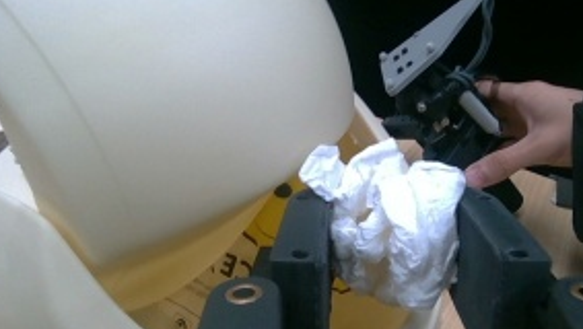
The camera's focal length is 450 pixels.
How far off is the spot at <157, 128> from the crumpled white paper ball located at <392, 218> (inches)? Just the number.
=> 2
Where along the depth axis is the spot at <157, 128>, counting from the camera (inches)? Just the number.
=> 3
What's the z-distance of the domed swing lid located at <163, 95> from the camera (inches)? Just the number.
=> 3
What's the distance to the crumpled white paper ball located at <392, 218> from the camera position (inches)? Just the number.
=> 3
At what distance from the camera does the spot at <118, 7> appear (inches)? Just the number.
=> 3
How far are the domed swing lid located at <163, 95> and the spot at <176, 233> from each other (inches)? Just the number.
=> 1
